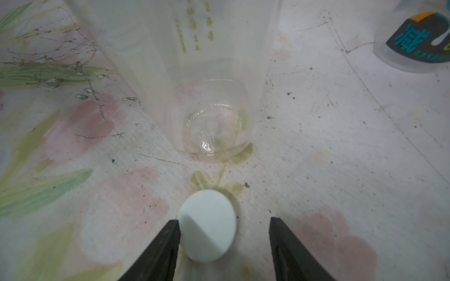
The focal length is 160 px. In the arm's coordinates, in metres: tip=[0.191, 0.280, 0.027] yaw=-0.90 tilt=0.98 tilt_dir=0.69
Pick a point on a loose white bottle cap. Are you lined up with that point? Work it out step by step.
Loose white bottle cap: at (206, 225)
Spot straight below the gripper: (224, 227)
Error right in the image ≈ -0.011 m
Error up in the image ≈ 0.001 m
Image right, in the arm's axes = (cos(yaw), sin(yaw)) = (cos(-0.90), sin(-0.90)) = (0.622, -0.783)
Image up, in the arm's axes = (-sin(yaw), cos(yaw)) = (0.783, 0.622)
Move = error right * image right + error up * image up = -0.011 * (0.622, -0.783) + 0.001 * (0.783, 0.622) = (-0.006, 0.009) m
Target = tip + move = (0.191, 0.280) + (-0.006, 0.009) = (0.185, 0.289) m
Distance to move = sqrt((-0.006)^2 + 0.009^2) = 0.011 m
Lined up (within 0.02 m)? 0.011 < 0.02, so yes
